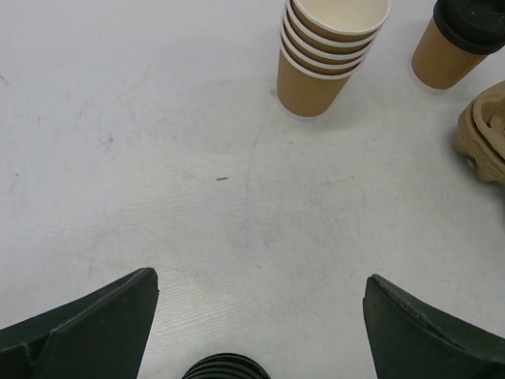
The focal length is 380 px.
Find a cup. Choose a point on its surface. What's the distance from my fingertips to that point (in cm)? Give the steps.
Where the fingertips would meet: at (259, 280), depth ≈ 14.9 cm
Cup: at (465, 31), depth ≈ 38.6 cm
Ahead = object depth - fingertip depth = 38.6 - 14.9 = 23.7 cm
Right of the fingertips ≈ 20.4 cm
Down from the fingertips ≈ -22.8 cm
Straight-line distance = √(ahead² + right² + down²) = √(23.7² + 20.4² + (-22.8)²) = 38.7 cm
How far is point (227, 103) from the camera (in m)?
0.432
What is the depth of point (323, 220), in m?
0.408
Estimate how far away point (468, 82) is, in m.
0.495
